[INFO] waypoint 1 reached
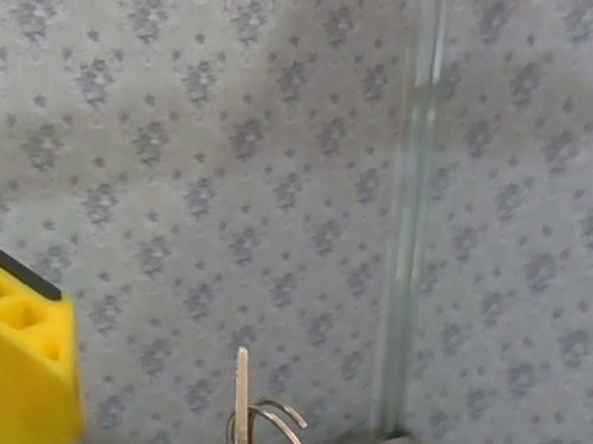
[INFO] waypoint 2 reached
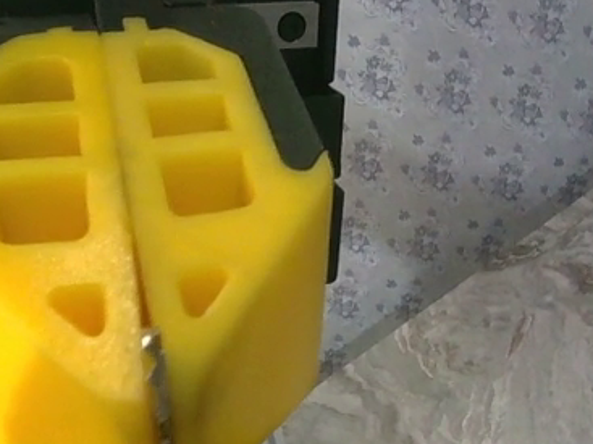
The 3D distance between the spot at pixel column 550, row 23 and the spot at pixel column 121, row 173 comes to 0.71 m.
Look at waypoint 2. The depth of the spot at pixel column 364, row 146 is 0.70 m.
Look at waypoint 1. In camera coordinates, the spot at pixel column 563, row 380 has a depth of 0.70 m.
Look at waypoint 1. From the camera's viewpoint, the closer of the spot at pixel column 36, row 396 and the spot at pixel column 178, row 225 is the spot at pixel column 36, row 396.
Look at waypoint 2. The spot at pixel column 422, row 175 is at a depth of 0.73 m.
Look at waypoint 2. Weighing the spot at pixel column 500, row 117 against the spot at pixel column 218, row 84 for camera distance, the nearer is the spot at pixel column 218, row 84.
